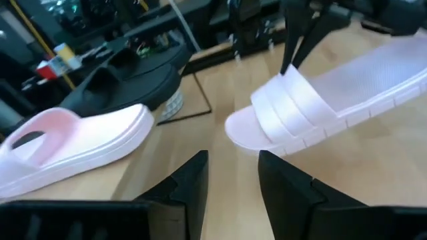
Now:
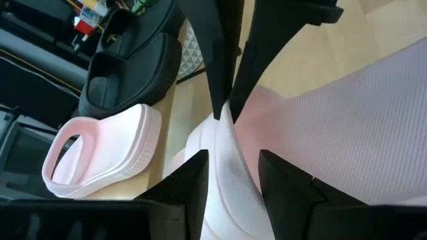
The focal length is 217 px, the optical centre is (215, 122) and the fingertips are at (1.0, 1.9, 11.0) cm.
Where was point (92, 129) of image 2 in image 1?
[64, 127]
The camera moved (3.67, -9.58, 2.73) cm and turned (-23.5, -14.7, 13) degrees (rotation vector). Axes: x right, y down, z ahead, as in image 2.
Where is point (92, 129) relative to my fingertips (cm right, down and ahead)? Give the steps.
Match in image 1: (64, 127)
Lens distortion: small
Without the rotation = (64, 127) rotated by (23.5, 14.7, -13) degrees = (126, 66)
Disparity in y = 66 - 129 = -63 px
Pixels from centre = 66 - 122 = -56 px
Depth = (focal length * move down - pixels from centre * move ahead) / disparity = (217 * (-9.58) - (-56) * 2.73) / (-63) = (-2078.86 - (-152.88)) / (-63) = -1925.98 / (-63) = 30.6 cm
Right of the camera ≈ -17.5 cm
Down from the camera ≈ 0.9 cm
From the fingertips = (right, down, depth) - fingertips = (-17.5, 0.9, 30.6) - (1.0, 1.9, 11.0) = (-18.5, -1.0, 19.6) cm
Between the fingers? no
